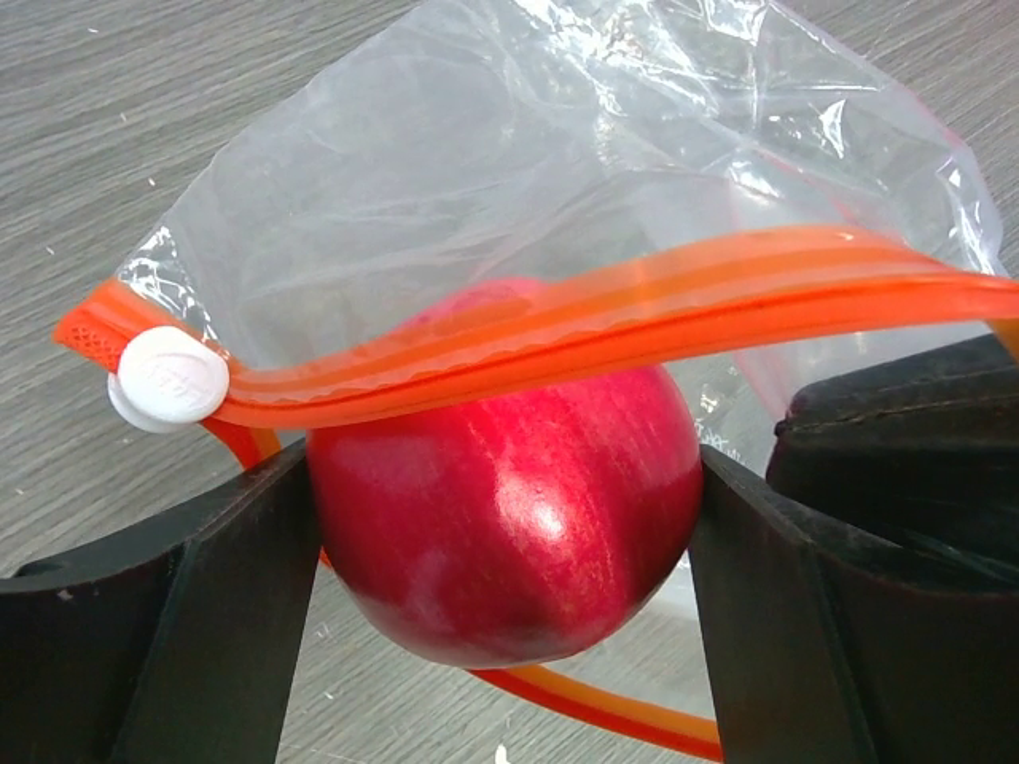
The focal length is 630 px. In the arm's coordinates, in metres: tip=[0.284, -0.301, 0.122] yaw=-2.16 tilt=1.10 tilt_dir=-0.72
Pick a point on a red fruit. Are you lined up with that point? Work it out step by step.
Red fruit: pixel (510, 510)
Spot straight below the gripper: (500, 455)
Offset right in the image ~ -0.011 m
Offset up in the image ~ -0.013 m
Image right, in the arm's axes = (cos(yaw), sin(yaw)) = (cos(-2.16), sin(-2.16)) = (-0.556, -0.831)
Image up, in the arm's axes = (-sin(yaw), cos(yaw)) = (0.831, -0.556)
Move = offset right * image right + offset up * image up = -0.011 * (-0.556, -0.831) + (-0.013) * (0.831, -0.556) = (-0.005, 0.016) m
New position = tip + move = (0.284, -0.301) + (-0.005, 0.016) = (0.279, -0.285) m
Length of the move = sqrt((-0.005)**2 + 0.016**2) = 0.017 m
Lined up (within 0.02 m)? 0.017 < 0.02, so yes
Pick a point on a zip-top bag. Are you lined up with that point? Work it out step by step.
Zip-top bag: pixel (478, 175)
Spot straight below the gripper: (500, 455)
Offset right in the image ~ 0.012 m, ignoring height (the point only appears left of the landing spot because of the viewpoint)
Offset up in the image ~ 0.127 m
Image right, in the arm's axes = (cos(yaw), sin(yaw)) = (cos(-2.16), sin(-2.16)) = (-0.556, -0.831)
Image up, in the arm's axes = (-sin(yaw), cos(yaw)) = (0.831, -0.556)
Move = offset right * image right + offset up * image up = 0.012 * (-0.556, -0.831) + 0.127 * (0.831, -0.556) = (0.099, -0.081) m
New position = tip + move = (0.284, -0.301) + (0.099, -0.081) = (0.383, -0.382) m
Length of the move = sqrt(0.099**2 + (-0.081)**2) = 0.128 m
Lined up (within 0.02 m)? 0.128 >= 0.02, so no
